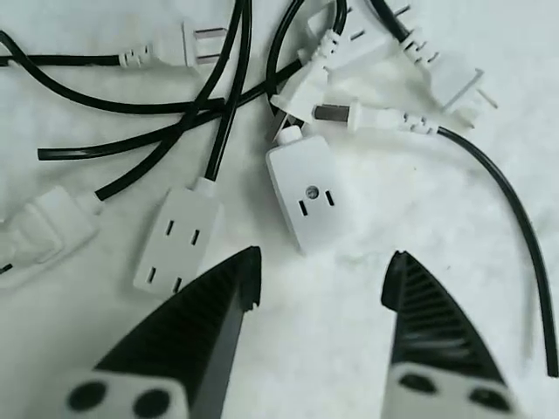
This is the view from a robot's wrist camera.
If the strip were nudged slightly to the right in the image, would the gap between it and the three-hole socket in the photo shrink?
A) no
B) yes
B)

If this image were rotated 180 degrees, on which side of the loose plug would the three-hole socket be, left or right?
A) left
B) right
A)

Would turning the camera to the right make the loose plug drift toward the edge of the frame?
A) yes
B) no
A)

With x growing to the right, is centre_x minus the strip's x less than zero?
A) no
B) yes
A)

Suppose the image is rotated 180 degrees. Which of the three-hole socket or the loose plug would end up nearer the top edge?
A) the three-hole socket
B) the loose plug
A)

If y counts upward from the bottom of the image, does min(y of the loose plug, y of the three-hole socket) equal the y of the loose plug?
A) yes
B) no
B)

